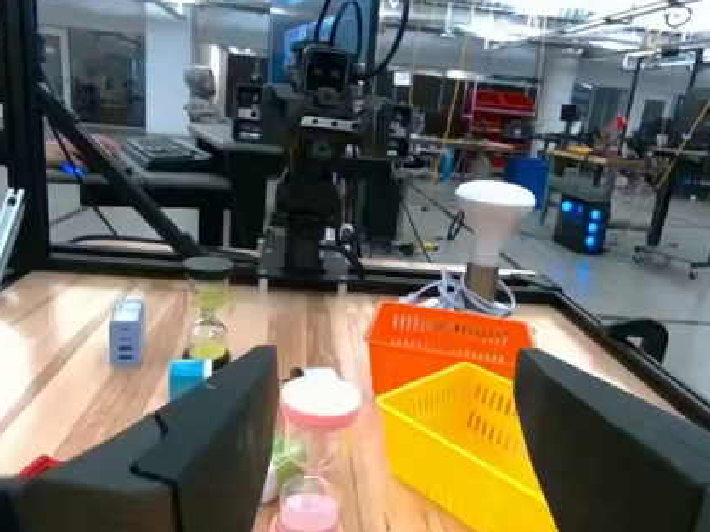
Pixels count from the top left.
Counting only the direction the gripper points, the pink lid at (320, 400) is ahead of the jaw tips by 0.159m.
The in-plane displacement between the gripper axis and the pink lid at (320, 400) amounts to 0.025m to the left and 0.110m down.
